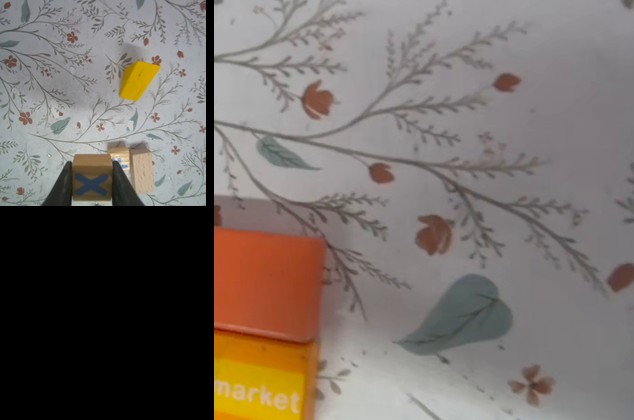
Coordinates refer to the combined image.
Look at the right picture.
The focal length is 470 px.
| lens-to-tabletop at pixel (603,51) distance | 150mm |
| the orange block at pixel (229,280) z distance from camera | 133mm |
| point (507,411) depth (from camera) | 143mm |
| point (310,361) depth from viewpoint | 137mm |
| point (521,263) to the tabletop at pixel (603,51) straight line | 61mm |
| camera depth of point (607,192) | 147mm |
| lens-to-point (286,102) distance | 153mm |
